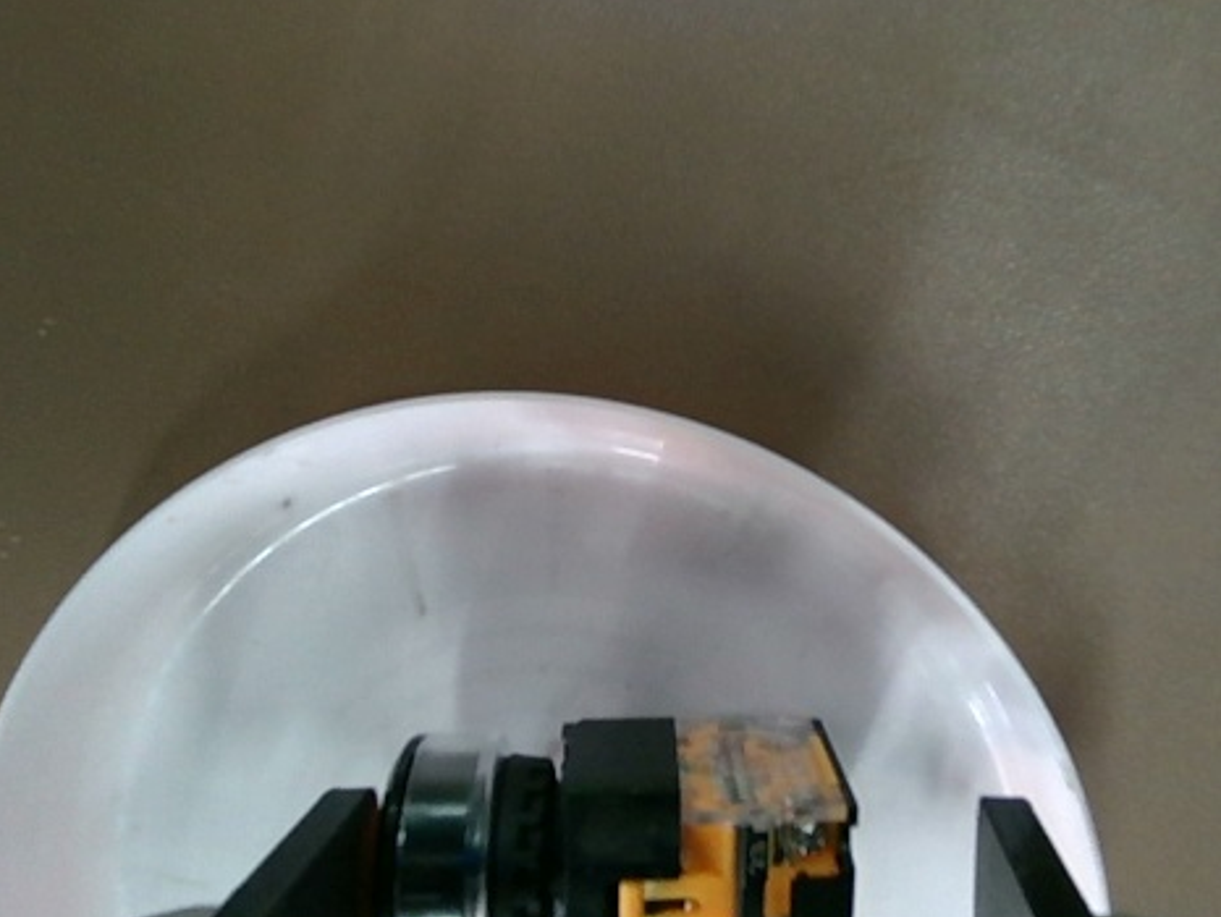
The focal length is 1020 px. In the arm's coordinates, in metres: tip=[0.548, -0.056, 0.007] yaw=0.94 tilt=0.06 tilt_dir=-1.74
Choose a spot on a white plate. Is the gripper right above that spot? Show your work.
White plate: at (507, 567)
Where the gripper would land: (689, 821)
Gap right in the image ≈ -0.029 m
Gap up in the image ≈ 0.040 m
Image right, in the arm's axes = (cos(yaw), sin(yaw)) = (cos(0.94), sin(0.94)) = (0.590, 0.808)
Image up, in the arm's axes = (-sin(yaw), cos(yaw)) = (-0.808, 0.590)
Move = gap right × image right + gap up × image up = -0.029 × (0.590, 0.808) + 0.040 × (-0.808, 0.590) = (-0.049, 0.000) m
Goal = tip + move = (0.548, -0.056) + (-0.049, 0.000) = (0.499, -0.056) m
Length of the move = √((-0.049)² + 0.000²) = 0.049 m
Lined up (within 0.02 m)? 0.049 ≥ 0.02, so no
